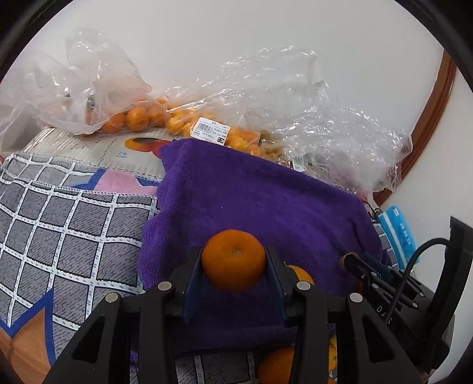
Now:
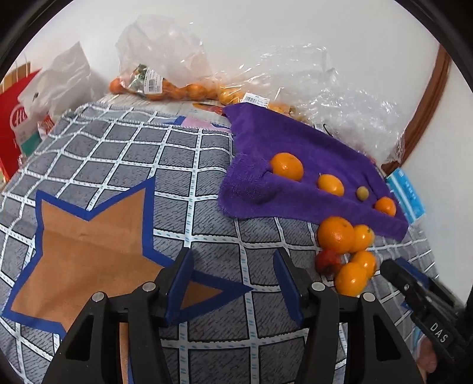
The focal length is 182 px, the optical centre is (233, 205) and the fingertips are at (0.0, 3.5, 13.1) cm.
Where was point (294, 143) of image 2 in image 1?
[257, 195]
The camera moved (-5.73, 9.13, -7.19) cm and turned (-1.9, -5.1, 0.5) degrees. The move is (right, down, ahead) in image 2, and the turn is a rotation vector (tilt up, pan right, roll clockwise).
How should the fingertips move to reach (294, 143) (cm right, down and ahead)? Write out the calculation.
Match in image 1: (257, 195)
Lens distortion: too large to triangulate
Estimated depth ≈ 30.3 cm
Right of the camera ≈ 10.9 cm
Down from the camera ≈ -11.2 cm
From the fingertips = (right, down, depth) − fingertips = (10.9, -11.2, 30.3) − (0.0, 3.5, 13.1) = (10.9, -14.7, 17.2) cm
Between the fingers? no
